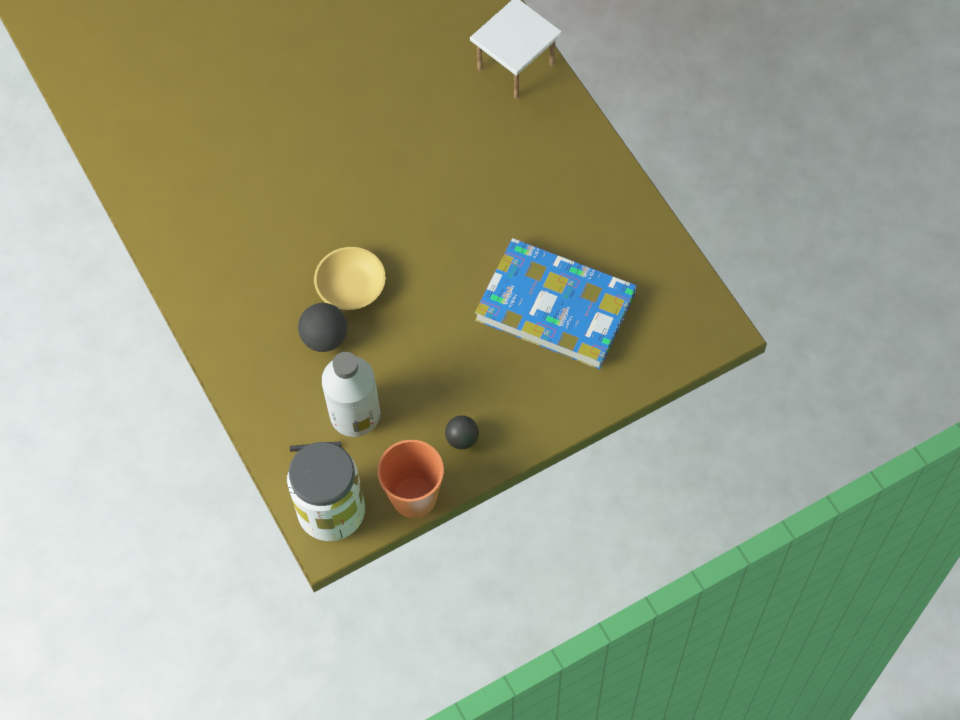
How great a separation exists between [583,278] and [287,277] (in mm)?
391

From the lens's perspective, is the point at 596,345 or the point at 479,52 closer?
the point at 596,345

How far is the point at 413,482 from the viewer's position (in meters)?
2.220

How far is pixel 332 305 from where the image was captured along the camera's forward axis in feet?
7.471

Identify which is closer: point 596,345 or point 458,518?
point 596,345

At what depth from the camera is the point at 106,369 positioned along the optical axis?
3.199 m

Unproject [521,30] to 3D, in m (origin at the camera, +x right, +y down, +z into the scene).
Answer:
(0.057, -0.449, 2.427)

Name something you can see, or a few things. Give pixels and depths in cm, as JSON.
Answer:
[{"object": "ball", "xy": [461, 432], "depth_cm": 220.8}]

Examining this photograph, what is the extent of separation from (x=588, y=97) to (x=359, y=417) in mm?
591

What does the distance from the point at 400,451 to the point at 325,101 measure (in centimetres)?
57.4

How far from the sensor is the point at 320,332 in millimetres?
2254

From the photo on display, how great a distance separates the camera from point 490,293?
7.586 ft

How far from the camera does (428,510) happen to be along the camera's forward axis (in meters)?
2.194

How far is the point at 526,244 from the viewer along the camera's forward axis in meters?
2.343

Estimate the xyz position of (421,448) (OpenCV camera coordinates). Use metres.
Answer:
(-0.071, 0.107, 2.161)

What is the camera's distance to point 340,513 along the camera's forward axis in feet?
6.940

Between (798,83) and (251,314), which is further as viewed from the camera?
(798,83)

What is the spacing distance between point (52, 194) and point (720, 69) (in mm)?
1301
